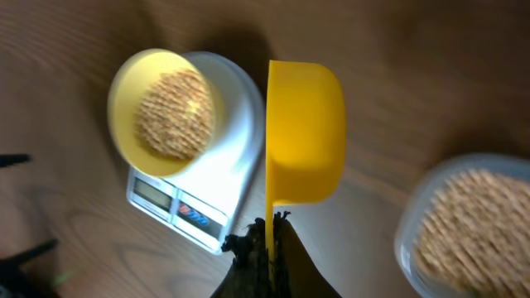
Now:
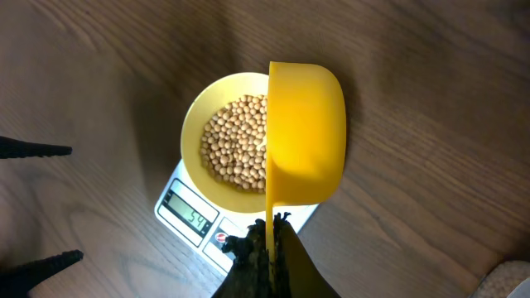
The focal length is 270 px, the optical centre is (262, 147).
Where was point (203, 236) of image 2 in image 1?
[168, 210]
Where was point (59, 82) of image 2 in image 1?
[34, 108]
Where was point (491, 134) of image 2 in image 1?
[399, 53]
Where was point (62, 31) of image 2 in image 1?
[25, 62]
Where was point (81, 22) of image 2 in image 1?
[38, 51]
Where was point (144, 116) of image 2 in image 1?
[104, 119]
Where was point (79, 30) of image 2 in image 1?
[38, 57]
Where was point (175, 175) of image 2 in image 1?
hidden
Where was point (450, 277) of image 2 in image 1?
[392, 201]
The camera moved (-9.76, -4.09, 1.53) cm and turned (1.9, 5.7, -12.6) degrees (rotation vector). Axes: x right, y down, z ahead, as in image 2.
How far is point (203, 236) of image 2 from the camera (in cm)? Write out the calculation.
Match in image 1: (168, 210)
Lens distortion: small
Without the rotation = (168, 210) rotated by (-1.9, -5.7, 12.6) degrees = (123, 196)
Parallax in x = 123 - 203 = -80 px
Pixels from centre = 123 - 262 = -139 px
Depth = (focal length × move right - pixels from centre × move ahead) / parallax = (270 × (-9.76) - (-139) × 1.53) / (-80) = (-2635.2 - (-212.67)) / (-80) = -2422.53 / (-80) = 30.3 cm
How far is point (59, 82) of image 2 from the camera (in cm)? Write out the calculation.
Match in image 1: (34, 108)
Lens distortion: small
Without the rotation = (34, 108) rotated by (-1.9, -5.7, 12.6) degrees = (1, 58)
Parallax in x = 1 - 59 = -58 px
Pixels from centre = 1 - 262 = -261 px
Depth = (focal length × move right - pixels from centre × move ahead) / parallax = (270 × (-9.76) - (-261) × 1.53) / (-58) = (-2635.2 - (-399.33)) / (-58) = -2235.87 / (-58) = 38.5 cm
